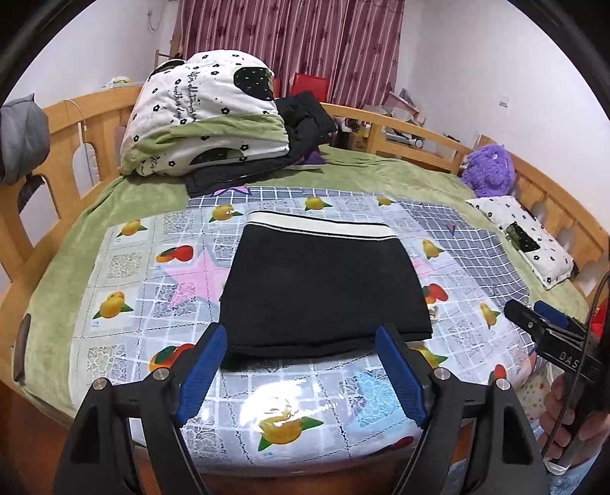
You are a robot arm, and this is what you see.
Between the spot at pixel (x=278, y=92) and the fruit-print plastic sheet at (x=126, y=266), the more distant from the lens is the spot at pixel (x=278, y=92).
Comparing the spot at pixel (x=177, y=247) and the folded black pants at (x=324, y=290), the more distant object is the spot at pixel (x=177, y=247).
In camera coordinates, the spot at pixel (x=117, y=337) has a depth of 10.8 in.
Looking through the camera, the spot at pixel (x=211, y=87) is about 21.0 in away.
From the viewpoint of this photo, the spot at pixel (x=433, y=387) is 2.6 in away.
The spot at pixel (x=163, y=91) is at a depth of 20.5 in.
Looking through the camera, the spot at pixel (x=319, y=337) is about 11.7 in away.
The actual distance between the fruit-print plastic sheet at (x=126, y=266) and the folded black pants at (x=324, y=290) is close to 15.7 in.
